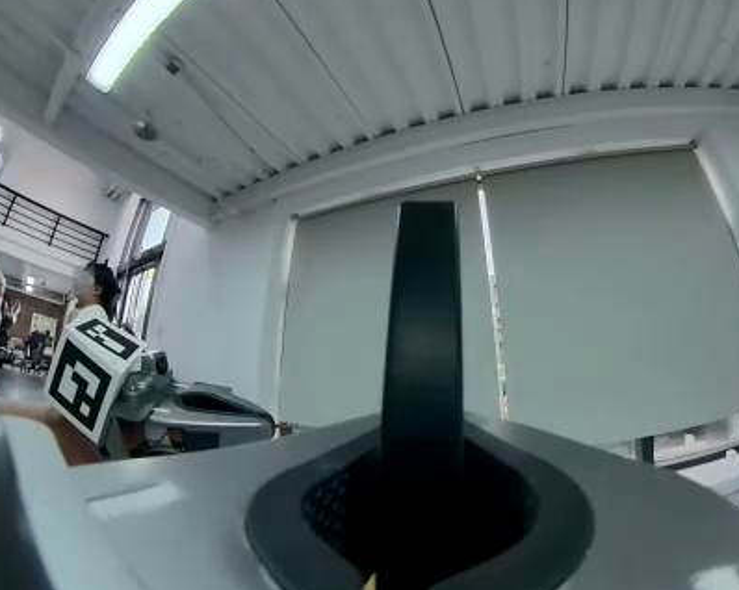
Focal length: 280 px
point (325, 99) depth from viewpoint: 1.77 m
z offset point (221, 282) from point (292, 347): 0.39 m
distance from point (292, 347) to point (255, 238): 1.09 m
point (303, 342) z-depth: 2.29 m
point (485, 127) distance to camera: 1.62 m
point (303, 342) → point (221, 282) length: 1.14 m
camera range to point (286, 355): 2.35 m
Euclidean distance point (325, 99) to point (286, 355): 1.99 m
